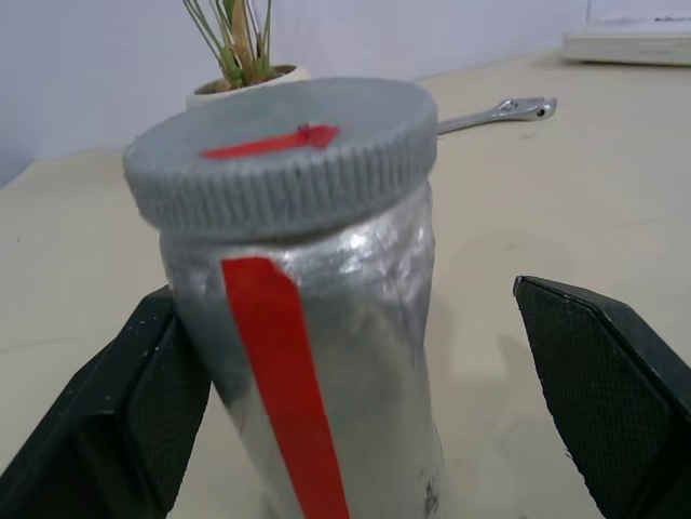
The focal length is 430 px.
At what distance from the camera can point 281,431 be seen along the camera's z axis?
68mm

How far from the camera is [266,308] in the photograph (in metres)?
0.06

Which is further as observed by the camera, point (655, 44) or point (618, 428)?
point (655, 44)

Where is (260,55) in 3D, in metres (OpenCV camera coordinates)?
(-0.089, -0.216, 0.444)

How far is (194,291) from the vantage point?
63 millimetres

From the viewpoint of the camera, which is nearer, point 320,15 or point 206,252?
point 206,252

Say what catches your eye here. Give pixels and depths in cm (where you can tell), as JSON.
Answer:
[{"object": "jar", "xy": [313, 357], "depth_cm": 6.2}, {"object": "lid", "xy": [283, 152]}]

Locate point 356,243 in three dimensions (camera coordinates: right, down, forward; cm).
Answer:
(0.2, -0.2, 6.0)

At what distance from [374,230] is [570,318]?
1.75 inches

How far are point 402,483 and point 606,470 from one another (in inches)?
1.42

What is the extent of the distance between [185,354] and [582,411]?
70 mm

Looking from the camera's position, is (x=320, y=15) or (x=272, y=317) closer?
(x=272, y=317)

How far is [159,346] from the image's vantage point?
0.07 m

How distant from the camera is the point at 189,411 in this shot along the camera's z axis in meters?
0.07

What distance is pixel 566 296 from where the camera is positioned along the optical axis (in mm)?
82

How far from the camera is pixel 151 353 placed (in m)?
0.07

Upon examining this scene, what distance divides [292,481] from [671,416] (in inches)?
2.32

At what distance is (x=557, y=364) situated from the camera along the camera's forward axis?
0.08 meters
